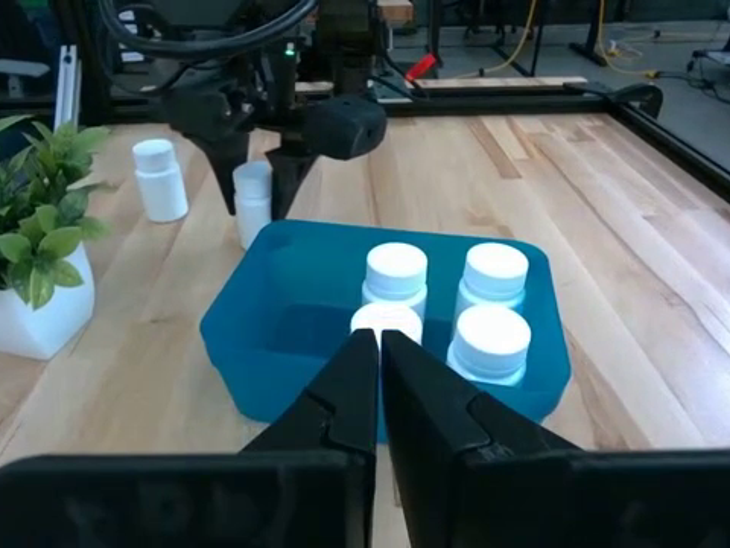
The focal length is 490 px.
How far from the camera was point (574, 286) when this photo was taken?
0.395m

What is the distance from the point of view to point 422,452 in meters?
0.076

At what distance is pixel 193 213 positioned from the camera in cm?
48.4

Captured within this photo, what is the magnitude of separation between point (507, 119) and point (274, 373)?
577 mm

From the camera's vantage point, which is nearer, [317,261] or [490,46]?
[317,261]

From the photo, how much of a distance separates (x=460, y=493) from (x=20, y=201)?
31.8 centimetres

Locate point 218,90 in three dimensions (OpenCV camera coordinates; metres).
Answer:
(-0.089, -0.110, 0.292)

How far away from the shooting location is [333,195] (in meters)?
0.516

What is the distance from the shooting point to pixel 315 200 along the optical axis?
507 mm

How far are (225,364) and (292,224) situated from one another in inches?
4.26

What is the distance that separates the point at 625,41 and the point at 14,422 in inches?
204.16

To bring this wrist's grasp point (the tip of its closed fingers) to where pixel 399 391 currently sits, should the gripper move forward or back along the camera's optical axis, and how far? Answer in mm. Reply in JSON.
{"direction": "back", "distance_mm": 24}

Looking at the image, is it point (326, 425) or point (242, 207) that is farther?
point (242, 207)

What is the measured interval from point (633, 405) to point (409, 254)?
0.162m

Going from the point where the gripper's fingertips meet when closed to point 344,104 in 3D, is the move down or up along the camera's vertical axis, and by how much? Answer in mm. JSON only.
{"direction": "up", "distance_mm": 138}

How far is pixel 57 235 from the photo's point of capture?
24.6cm

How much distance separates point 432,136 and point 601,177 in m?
0.210

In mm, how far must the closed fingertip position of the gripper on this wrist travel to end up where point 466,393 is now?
36

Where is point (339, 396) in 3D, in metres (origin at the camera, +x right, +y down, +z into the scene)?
(-0.004, 0.018, 0.073)

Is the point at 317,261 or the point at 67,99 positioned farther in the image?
the point at 67,99

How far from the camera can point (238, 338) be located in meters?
0.288

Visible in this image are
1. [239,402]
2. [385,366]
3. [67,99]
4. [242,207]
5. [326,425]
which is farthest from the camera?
[67,99]

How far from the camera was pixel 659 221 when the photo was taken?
475mm

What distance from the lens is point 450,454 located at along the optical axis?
0.207 feet

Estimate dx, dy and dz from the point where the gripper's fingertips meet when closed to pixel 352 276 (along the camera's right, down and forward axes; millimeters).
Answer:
(-14, -16, 232)

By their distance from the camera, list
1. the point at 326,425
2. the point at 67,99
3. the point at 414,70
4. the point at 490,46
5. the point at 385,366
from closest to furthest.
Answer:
the point at 326,425 < the point at 385,366 < the point at 67,99 < the point at 414,70 < the point at 490,46

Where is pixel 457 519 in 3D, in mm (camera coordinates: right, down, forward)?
(12, 31, 63)
